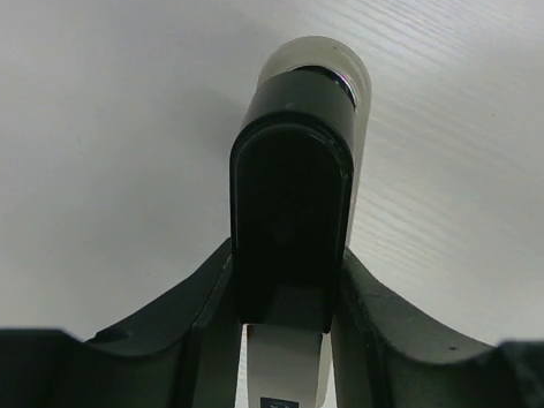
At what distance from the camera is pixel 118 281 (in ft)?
0.77

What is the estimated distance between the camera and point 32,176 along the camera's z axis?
0.22 m

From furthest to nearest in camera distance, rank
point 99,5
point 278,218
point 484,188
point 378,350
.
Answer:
point 484,188, point 99,5, point 278,218, point 378,350

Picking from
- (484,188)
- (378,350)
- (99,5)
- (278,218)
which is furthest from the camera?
(484,188)

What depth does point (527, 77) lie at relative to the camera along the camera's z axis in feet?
0.73

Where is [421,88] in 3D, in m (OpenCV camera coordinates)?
(0.074, -0.058, 0.221)

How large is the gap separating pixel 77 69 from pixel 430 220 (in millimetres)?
191

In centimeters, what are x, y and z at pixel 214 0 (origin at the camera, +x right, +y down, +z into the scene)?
(-2.7, -9.6, 21.0)

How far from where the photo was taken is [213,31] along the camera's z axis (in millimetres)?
213

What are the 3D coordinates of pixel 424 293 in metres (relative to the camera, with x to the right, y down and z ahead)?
(0.083, 0.048, 0.242)

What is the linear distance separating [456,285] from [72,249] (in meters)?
0.20

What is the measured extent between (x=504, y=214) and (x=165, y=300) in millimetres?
203

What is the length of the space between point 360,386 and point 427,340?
2.4 cm

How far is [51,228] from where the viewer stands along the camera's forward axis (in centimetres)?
22.8

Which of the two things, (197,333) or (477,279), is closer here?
(197,333)

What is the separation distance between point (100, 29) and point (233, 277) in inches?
6.12

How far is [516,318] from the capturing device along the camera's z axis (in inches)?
9.71

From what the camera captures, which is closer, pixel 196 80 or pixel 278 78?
pixel 278 78

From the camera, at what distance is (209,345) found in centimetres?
8.9

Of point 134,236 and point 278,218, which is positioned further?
point 134,236

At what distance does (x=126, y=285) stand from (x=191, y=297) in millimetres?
153

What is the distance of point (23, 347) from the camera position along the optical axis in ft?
0.12

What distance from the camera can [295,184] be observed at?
0.10 m
